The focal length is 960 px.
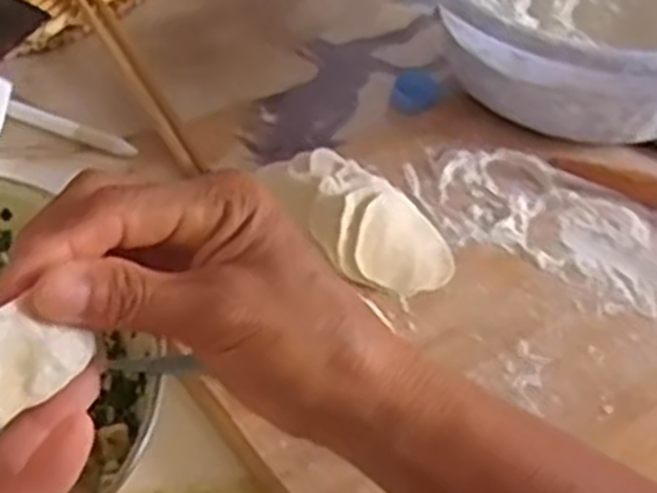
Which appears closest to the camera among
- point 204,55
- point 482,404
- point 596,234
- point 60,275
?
point 60,275

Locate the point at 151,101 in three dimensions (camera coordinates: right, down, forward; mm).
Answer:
(-114, -94, 613)

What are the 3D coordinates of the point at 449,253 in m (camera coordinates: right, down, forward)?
(0.067, 0.004, 0.547)

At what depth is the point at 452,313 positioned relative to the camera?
0.507 meters

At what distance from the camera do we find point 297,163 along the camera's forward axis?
0.549 meters

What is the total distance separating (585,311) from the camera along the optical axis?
0.531 metres

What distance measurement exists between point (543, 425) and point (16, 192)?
0.263m

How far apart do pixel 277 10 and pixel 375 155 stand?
0.187 m

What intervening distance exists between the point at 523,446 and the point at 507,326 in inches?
8.24

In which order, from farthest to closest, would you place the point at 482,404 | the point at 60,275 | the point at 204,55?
the point at 204,55, the point at 482,404, the point at 60,275

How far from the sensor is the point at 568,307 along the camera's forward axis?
0.530m

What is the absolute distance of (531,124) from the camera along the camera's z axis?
2.080 ft

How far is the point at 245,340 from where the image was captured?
0.920 ft

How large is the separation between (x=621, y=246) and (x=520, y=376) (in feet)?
0.411

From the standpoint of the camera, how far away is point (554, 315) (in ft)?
1.719

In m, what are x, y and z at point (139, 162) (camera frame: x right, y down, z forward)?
(-0.114, -0.051, 0.571)

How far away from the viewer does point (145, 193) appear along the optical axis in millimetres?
282

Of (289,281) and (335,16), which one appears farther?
(335,16)

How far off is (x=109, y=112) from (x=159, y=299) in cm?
36.4

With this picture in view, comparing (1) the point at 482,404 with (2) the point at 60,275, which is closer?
(2) the point at 60,275

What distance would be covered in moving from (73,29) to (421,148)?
250 mm

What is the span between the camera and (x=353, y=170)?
0.547 metres

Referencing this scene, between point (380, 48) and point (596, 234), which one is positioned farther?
point (380, 48)
